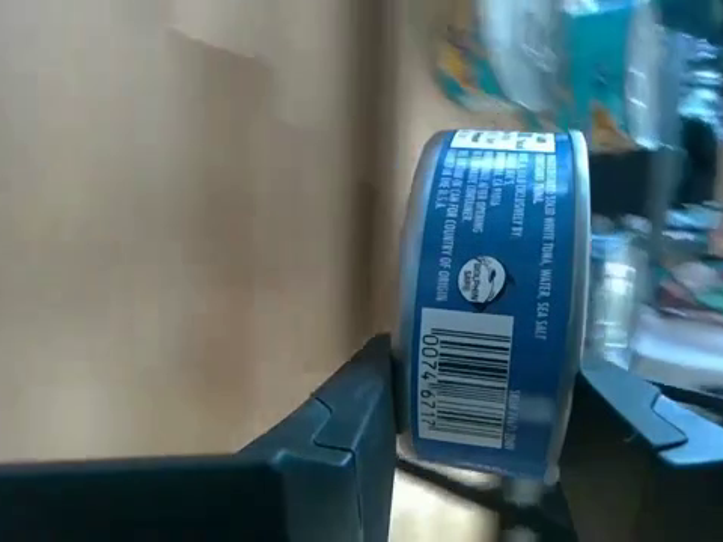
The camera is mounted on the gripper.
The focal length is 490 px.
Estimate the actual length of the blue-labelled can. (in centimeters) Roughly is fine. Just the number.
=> 7
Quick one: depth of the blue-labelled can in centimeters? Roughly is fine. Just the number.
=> 8
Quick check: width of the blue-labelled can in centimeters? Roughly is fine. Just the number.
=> 3
